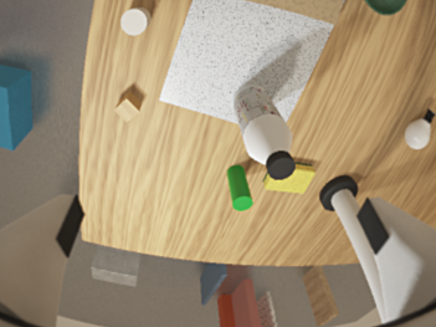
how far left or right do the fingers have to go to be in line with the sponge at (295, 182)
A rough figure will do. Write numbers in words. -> sixteen centimetres right
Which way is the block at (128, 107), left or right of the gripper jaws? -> left
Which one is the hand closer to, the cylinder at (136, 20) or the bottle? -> the bottle
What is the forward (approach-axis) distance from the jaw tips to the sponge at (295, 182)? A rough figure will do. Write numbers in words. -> thirty centimetres
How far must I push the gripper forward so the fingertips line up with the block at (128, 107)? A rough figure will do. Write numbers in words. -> twenty-eight centimetres
